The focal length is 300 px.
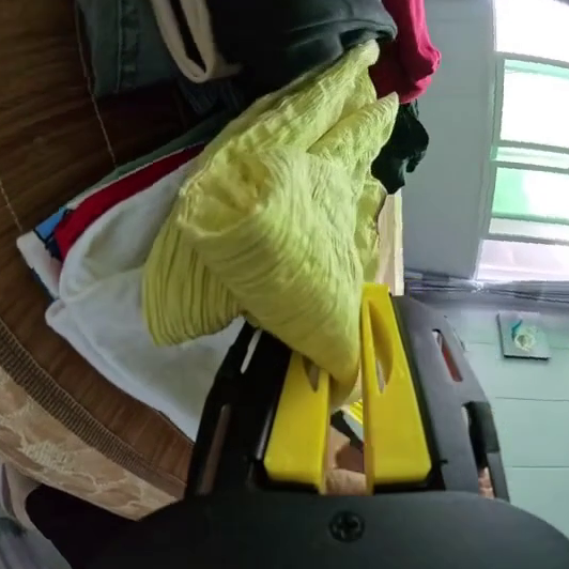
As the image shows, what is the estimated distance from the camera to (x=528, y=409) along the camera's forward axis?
6.045 feet

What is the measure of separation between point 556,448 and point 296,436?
2.81m

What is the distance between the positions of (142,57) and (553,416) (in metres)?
3.03

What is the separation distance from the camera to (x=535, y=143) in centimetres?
173.8

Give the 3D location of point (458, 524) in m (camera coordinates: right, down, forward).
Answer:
(0.030, 0.045, 0.039)

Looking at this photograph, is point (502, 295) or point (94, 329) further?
point (502, 295)

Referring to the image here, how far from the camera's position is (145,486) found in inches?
10.10

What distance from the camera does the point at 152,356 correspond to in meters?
0.19

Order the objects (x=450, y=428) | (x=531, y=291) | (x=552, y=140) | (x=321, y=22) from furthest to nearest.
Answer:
(x=531, y=291) > (x=552, y=140) > (x=321, y=22) > (x=450, y=428)

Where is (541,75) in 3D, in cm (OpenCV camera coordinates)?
(184.1, -164.5, 138.8)

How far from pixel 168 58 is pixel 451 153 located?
2519 millimetres

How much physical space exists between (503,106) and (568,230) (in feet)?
4.66

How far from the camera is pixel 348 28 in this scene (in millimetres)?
162

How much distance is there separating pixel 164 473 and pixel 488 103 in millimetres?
2666

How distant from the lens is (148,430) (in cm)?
25.4

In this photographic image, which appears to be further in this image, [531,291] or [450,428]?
[531,291]

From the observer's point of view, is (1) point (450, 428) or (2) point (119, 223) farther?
(2) point (119, 223)

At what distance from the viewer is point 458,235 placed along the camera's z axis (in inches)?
98.74

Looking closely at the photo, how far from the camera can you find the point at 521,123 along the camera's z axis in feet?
5.58

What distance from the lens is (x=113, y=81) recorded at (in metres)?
0.17

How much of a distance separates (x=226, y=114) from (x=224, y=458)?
1.020ft

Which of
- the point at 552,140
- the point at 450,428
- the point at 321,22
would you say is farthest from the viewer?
the point at 552,140

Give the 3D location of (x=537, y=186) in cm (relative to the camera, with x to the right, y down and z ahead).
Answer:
(217.5, -90.1, 195.2)
